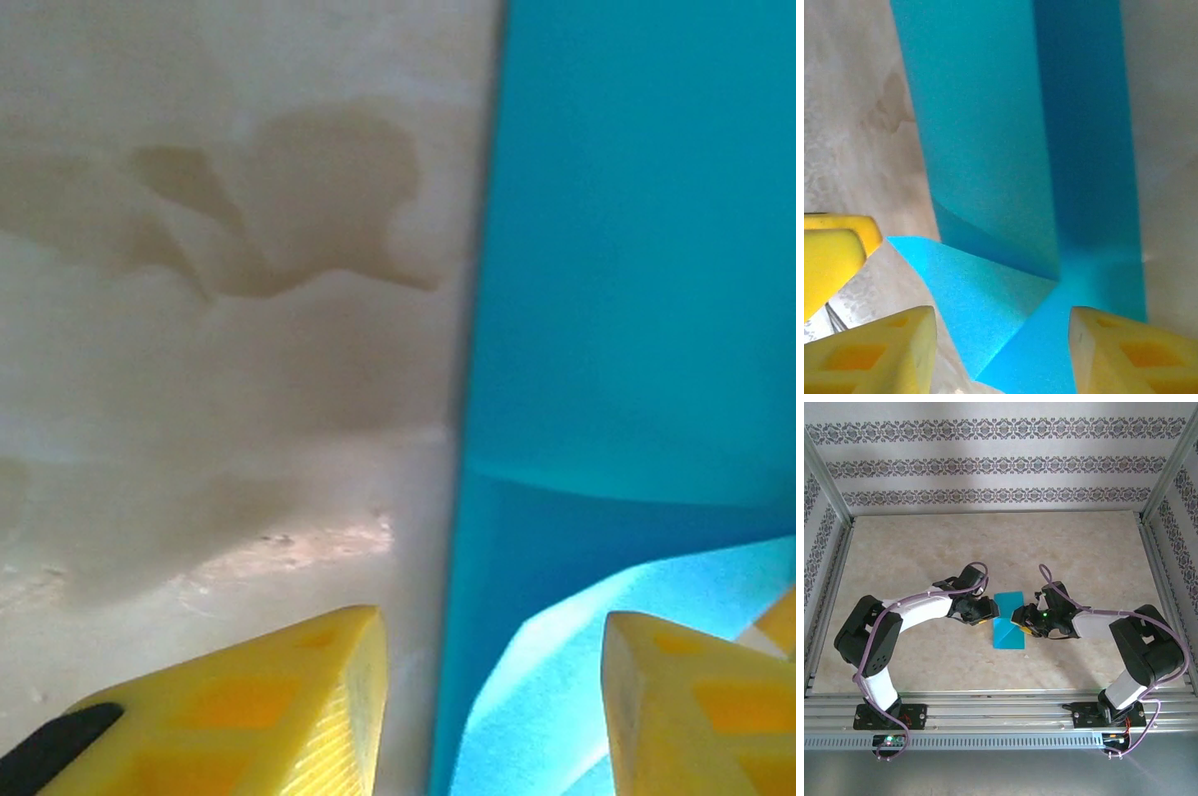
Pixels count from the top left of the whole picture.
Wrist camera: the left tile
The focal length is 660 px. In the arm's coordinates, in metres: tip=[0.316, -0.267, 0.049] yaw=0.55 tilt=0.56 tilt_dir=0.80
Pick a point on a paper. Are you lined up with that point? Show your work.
Paper: pixel (700, 249)
Spot straight below the gripper: (401, 538)
Offset right in the picture: about 0.065 m
Offset up in the picture: about 0.050 m
Picture right, in the arm's axes = (cos(yaw), sin(yaw)) = (cos(0.55), sin(0.55)) = (0.853, 0.523)
Picture up, in the arm's axes = (-sin(yaw), cos(yaw)) = (-0.523, 0.853)
Move = offset right * picture right + offset up * picture up = 0.065 * (0.853, 0.523) + 0.050 * (-0.523, 0.853) = (0.029, 0.077) m
Target = tip + move = (0.316, -0.267) + (0.029, 0.077) = (0.345, -0.190) m
Distance to move = sqrt(0.029^2 + 0.077^2) = 0.082 m
Lined up (within 0.02 m)? 0.082 >= 0.02, so no
